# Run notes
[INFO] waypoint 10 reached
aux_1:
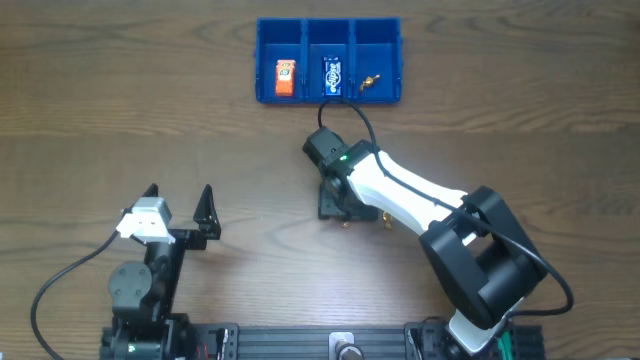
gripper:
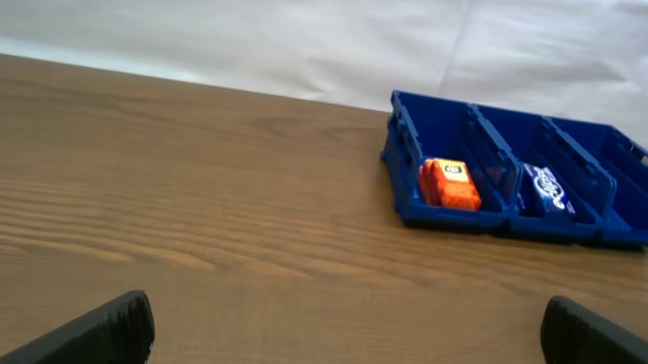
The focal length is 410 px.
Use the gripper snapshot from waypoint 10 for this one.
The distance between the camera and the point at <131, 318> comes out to ten centimetres.
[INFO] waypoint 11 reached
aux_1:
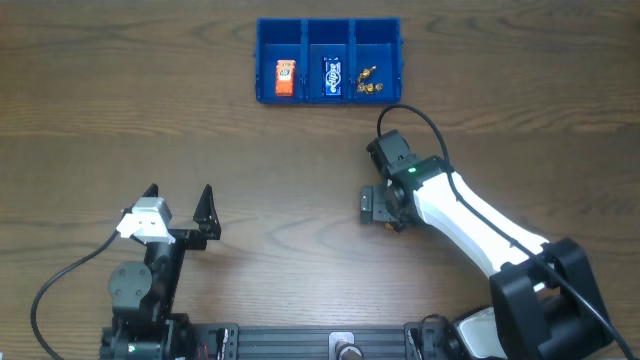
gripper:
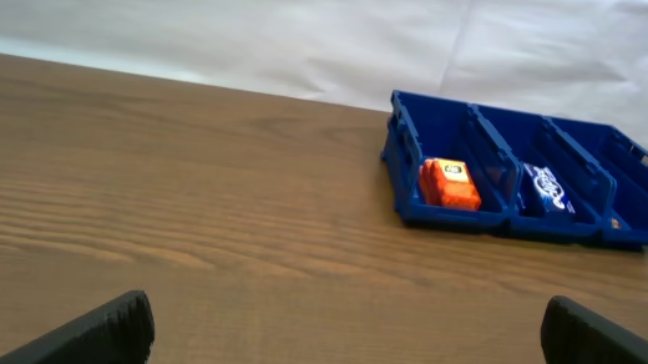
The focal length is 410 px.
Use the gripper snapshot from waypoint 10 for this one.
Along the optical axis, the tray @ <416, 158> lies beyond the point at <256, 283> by seven centimetres.
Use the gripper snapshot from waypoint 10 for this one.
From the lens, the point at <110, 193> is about thirty-seven centimetres away.
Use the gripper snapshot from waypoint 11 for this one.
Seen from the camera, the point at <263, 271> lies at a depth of thirty-three centimetres.
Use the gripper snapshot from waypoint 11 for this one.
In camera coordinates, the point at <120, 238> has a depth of thirty-three centimetres.
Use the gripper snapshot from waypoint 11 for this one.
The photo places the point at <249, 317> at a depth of twenty-nine centimetres.
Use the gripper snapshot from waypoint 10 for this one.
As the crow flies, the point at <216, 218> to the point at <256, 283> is eight centimetres.
